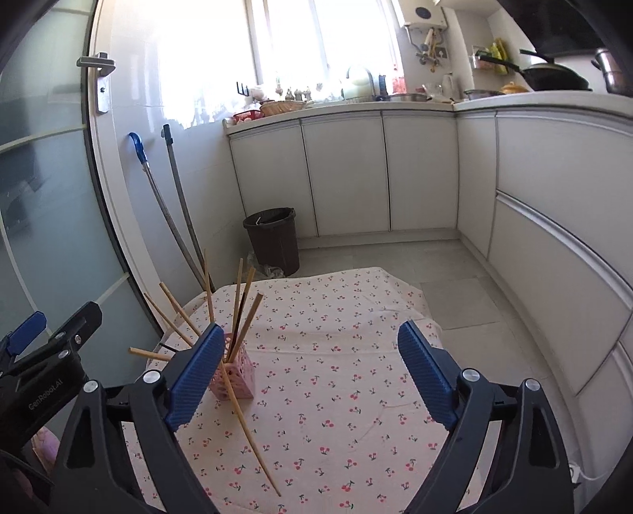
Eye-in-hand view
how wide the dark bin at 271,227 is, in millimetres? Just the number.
219

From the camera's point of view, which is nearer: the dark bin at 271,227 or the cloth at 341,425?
cloth

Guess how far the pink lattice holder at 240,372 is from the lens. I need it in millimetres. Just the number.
339

